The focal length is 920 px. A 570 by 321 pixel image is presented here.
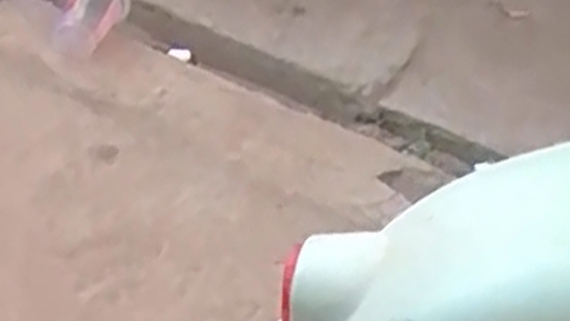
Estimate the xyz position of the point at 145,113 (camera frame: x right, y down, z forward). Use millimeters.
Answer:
(-175, -59, 1160)

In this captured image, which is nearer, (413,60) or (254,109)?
(254,109)

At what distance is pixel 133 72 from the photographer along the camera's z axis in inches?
47.99

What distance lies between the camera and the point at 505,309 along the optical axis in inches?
13.31

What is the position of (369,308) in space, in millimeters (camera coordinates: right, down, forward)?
(34, 61, 386)

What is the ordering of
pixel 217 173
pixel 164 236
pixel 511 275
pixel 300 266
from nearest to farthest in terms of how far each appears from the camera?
pixel 511 275, pixel 300 266, pixel 164 236, pixel 217 173

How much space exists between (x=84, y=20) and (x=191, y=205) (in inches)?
13.64

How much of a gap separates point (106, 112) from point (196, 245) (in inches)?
9.82

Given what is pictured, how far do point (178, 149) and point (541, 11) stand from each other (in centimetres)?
67.9

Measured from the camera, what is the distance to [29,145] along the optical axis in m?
1.074

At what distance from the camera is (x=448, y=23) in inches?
56.83

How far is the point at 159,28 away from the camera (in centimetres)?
134.6

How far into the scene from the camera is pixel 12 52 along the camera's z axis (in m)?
1.246

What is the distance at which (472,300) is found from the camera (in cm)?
34.5

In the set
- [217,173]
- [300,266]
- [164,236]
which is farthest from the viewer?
[217,173]

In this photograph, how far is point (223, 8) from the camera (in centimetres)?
139.5

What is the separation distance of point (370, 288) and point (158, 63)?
89.6cm

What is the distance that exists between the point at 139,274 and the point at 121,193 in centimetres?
13.0

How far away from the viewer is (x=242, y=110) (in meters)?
1.183

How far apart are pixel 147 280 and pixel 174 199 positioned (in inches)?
5.29

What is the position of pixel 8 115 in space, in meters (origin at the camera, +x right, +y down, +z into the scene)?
(-0.341, -0.058, 1.116)

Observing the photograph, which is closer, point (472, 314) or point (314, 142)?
point (472, 314)

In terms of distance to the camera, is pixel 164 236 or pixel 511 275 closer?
pixel 511 275
